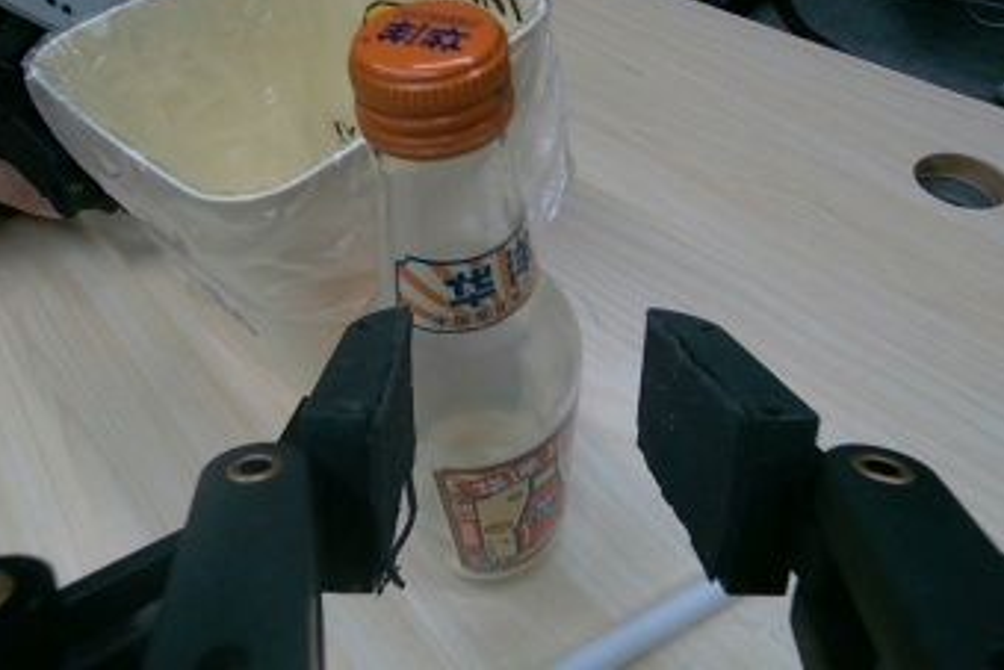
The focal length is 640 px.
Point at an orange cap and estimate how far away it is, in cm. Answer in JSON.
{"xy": [432, 48], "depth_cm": 10.2}
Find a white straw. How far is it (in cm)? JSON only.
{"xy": [701, 600], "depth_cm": 23.9}
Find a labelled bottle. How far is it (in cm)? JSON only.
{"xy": [497, 335], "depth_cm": 13.7}
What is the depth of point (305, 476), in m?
0.067
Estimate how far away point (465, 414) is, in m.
0.154
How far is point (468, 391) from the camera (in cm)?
14.7
